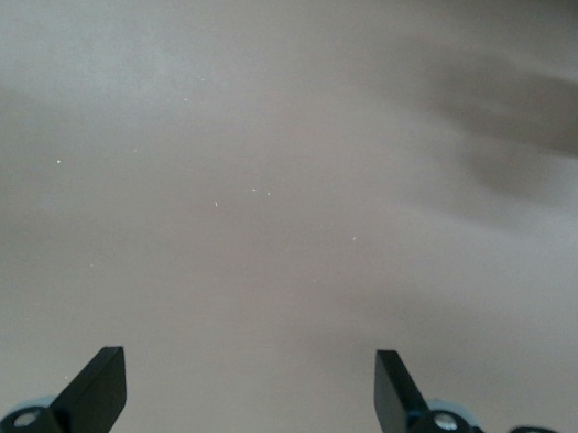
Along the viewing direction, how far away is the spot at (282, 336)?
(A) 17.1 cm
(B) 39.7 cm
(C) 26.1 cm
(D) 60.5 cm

D

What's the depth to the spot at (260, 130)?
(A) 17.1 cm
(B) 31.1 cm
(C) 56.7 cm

C

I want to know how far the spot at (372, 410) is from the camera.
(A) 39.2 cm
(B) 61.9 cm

B

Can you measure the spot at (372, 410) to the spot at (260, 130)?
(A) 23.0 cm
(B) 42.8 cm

B

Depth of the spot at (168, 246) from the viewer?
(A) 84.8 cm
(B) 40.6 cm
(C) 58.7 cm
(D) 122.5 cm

C

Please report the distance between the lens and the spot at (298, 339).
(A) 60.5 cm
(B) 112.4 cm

A

